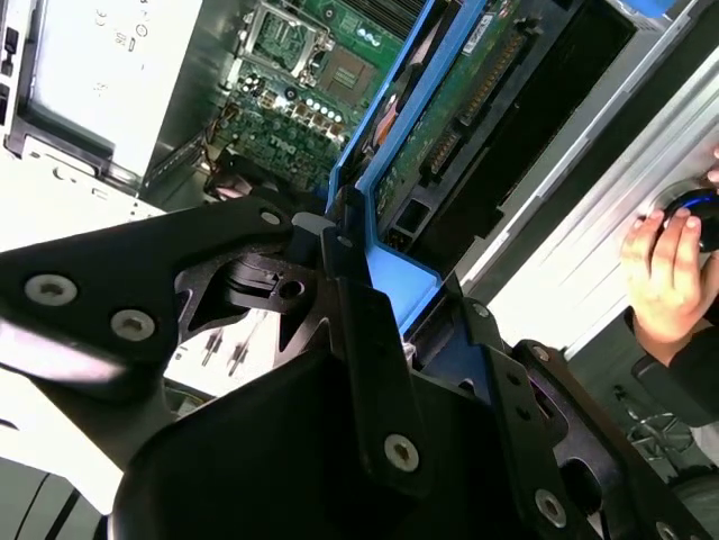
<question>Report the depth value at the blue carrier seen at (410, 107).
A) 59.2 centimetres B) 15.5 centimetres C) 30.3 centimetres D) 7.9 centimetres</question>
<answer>B</answer>
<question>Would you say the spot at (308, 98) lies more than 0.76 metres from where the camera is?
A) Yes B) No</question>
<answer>B</answer>
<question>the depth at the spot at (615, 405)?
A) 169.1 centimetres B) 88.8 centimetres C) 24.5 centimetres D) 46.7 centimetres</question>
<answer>A</answer>
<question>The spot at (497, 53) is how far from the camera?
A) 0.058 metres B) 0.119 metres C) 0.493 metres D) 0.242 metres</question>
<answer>B</answer>
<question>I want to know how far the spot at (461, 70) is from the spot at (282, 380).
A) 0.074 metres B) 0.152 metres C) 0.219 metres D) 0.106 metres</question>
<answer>D</answer>
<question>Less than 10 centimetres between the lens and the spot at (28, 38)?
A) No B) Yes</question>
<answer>A</answer>
